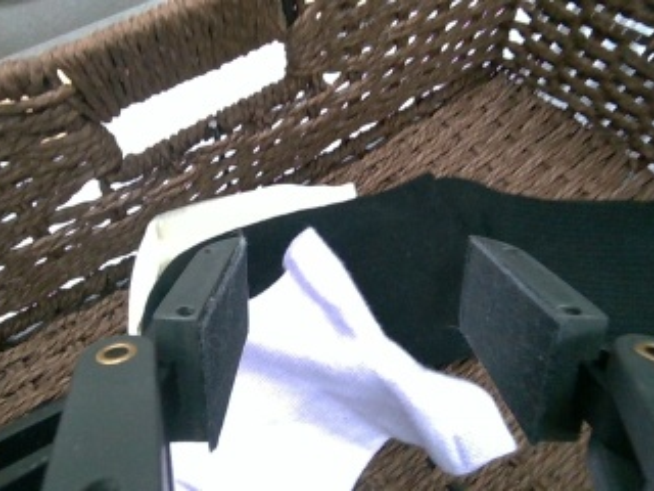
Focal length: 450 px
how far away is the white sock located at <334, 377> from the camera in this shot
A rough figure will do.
150 millimeters

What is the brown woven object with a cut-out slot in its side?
It is a woven basket with a handle opening.

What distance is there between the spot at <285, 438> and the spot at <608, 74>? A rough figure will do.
233 millimeters

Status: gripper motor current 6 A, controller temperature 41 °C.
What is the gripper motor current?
The gripper motor current is 6 A.

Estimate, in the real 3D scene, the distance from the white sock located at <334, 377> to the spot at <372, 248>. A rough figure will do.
60 millimeters

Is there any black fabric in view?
Yes, there is.

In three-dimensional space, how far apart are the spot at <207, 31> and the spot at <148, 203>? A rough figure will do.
74 millimeters

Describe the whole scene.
A dark two-fingered gripper is reaching into a brown woven container. Between and beyond its open fingers lie pieces of fabric in white, cream and black. Bright light shows through the gaps in the weave.

